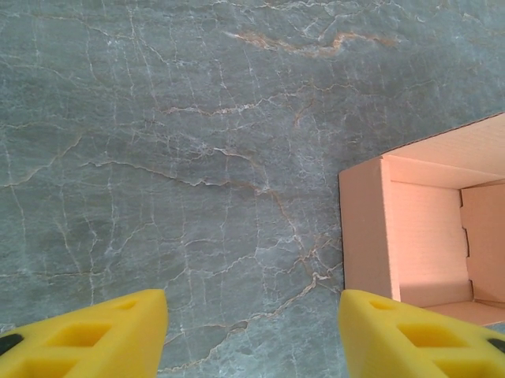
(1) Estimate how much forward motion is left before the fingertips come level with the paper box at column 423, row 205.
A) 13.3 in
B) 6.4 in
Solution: B
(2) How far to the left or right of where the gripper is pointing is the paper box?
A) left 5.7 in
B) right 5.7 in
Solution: B
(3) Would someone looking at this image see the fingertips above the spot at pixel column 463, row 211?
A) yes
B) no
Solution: B
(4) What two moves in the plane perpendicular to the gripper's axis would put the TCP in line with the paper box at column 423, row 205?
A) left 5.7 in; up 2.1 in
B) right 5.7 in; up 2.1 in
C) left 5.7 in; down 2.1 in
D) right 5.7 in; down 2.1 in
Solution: D
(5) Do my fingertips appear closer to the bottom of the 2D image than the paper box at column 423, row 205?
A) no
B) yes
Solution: B
